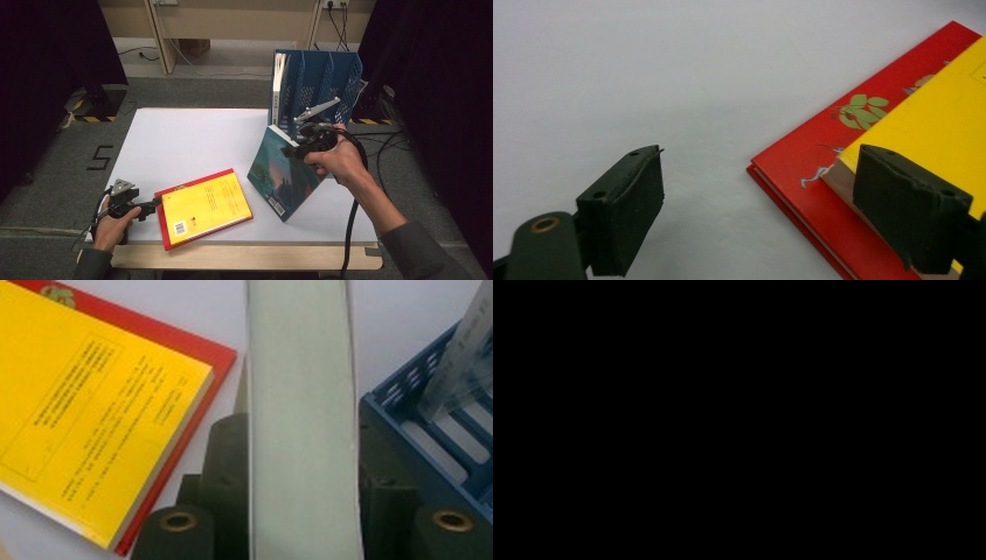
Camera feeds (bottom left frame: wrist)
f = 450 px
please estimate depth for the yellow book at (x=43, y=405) 327 millimeters
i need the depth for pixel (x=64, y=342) 346 millimeters
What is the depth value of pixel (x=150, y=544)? 66 millimeters
